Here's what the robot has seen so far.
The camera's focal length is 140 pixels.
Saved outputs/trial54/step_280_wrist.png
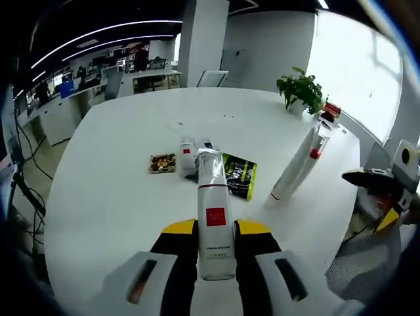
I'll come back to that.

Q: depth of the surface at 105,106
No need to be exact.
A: ~0.62 m.
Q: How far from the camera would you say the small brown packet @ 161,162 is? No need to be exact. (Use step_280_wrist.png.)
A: ~0.32 m.
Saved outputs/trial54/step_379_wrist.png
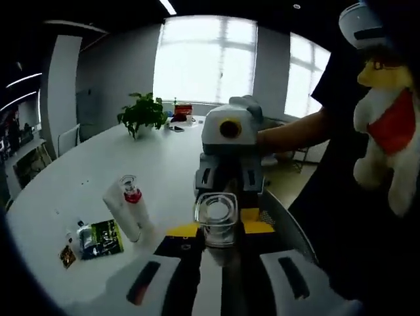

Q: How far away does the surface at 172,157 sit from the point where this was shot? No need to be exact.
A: ~0.72 m.
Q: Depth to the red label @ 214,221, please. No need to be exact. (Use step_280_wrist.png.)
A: ~0.10 m.
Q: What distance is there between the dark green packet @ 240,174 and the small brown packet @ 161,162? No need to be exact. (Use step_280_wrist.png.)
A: ~0.19 m.
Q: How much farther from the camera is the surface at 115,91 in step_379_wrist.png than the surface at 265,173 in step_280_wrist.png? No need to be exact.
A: 1.75 m.
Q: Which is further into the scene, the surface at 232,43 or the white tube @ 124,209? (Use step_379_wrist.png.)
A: The surface at 232,43.
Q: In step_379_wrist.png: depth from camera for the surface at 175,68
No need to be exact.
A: ~2.04 m.
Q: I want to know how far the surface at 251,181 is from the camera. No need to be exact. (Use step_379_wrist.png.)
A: ~0.16 m.
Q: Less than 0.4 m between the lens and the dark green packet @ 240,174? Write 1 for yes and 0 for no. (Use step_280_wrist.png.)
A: 1
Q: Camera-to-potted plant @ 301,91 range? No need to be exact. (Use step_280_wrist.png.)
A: ~0.69 m.
